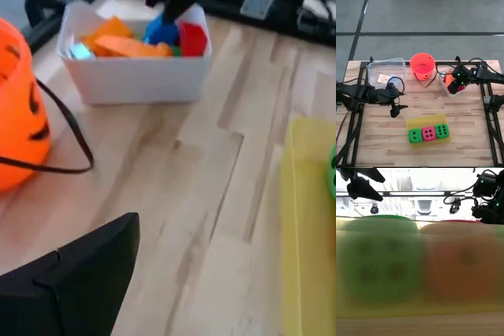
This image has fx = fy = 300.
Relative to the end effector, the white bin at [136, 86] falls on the left.
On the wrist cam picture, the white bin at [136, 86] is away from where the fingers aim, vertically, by 23 mm up.
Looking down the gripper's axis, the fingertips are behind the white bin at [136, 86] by 333 mm.
